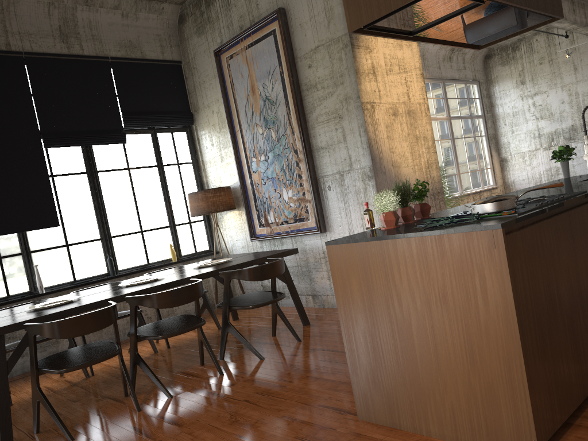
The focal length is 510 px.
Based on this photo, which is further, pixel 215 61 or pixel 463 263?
pixel 215 61

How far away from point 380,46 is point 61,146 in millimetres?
4763

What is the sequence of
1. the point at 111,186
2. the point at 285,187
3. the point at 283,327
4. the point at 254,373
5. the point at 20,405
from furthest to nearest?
1. the point at 111,186
2. the point at 285,187
3. the point at 283,327
4. the point at 20,405
5. the point at 254,373

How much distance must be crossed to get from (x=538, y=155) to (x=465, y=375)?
14694 millimetres

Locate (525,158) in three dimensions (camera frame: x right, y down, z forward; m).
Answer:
(7.23, -2.46, 15.92)

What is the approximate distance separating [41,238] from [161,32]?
4.02m

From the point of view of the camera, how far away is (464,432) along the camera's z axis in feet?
9.58

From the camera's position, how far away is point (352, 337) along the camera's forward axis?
3439 mm

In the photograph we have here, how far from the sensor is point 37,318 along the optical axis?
176 inches

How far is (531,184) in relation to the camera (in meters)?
15.9

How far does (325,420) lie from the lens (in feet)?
11.9

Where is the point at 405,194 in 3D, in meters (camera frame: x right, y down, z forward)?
(0.81, -0.31, 3.71)

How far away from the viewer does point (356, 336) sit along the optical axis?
3413 mm

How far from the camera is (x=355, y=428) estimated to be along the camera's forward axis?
341cm

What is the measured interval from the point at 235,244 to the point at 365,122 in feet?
11.4

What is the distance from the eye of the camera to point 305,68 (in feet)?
22.5

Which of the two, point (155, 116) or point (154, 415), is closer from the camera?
point (154, 415)

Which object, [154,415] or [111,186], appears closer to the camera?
[154,415]

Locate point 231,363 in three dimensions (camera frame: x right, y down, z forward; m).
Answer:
(-0.68, 1.37, 5.51)

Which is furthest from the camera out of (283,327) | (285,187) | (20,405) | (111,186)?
(111,186)

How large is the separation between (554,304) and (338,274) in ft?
4.28

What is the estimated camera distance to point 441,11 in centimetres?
307

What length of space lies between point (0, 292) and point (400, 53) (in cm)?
633
